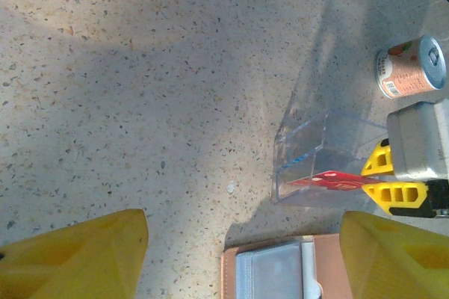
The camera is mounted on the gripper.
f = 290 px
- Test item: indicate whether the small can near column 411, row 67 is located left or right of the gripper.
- right
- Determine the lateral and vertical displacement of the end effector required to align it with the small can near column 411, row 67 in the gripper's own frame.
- right: 8.6in and down: 1.5in
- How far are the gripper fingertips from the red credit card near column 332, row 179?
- 7.8in
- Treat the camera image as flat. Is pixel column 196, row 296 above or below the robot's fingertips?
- below
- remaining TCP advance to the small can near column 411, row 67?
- 11.9in
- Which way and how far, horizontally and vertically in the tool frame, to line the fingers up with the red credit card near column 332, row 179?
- right: 3.3in and down: 3.9in
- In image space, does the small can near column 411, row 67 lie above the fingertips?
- yes
